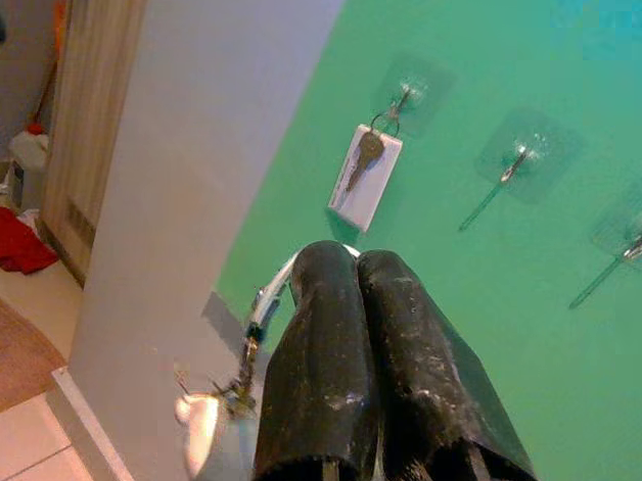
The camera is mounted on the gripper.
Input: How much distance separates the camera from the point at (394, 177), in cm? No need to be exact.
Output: 34 centimeters
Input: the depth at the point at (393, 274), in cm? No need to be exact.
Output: 8 centimeters
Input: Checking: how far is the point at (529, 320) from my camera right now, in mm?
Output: 300 millimeters
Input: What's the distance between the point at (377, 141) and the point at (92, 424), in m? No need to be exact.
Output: 0.77 meters
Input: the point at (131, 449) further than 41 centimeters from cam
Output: Yes
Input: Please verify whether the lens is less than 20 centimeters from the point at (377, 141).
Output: No
